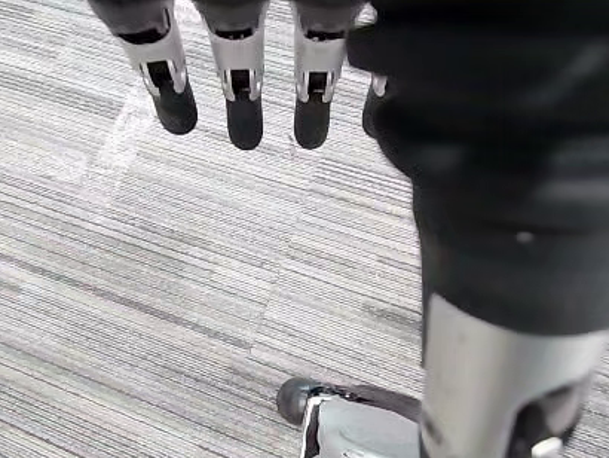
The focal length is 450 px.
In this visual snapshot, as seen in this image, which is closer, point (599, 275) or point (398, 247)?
point (599, 275)

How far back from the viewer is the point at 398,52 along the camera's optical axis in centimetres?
6.3

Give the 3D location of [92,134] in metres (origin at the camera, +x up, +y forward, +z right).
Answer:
(0.144, 0.686, -0.324)

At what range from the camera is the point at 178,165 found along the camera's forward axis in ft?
2.189

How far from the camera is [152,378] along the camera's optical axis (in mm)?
574

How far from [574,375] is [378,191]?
0.574 m

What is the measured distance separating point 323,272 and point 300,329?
0.268 feet

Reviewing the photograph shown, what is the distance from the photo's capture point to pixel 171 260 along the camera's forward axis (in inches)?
24.47

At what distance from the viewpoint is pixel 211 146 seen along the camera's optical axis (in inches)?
26.57

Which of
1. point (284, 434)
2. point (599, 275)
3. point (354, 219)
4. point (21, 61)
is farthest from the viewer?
point (21, 61)

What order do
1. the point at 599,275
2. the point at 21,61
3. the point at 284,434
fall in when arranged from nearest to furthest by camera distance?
the point at 599,275 < the point at 284,434 < the point at 21,61

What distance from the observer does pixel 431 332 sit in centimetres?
8.5

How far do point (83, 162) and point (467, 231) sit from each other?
2.329 feet

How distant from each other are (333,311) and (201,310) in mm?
178

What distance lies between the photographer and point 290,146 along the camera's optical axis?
26.36 inches

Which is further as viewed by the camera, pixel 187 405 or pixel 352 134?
pixel 352 134

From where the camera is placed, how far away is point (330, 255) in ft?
2.021

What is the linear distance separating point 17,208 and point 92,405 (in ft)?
1.017

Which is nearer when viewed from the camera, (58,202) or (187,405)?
(187,405)

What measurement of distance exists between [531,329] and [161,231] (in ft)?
2.015

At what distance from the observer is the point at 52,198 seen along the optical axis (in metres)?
0.657

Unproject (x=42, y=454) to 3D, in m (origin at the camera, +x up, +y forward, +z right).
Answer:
(-0.288, 0.554, -0.335)

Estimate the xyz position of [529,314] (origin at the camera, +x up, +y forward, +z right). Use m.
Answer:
(-0.013, 0.070, 0.035)
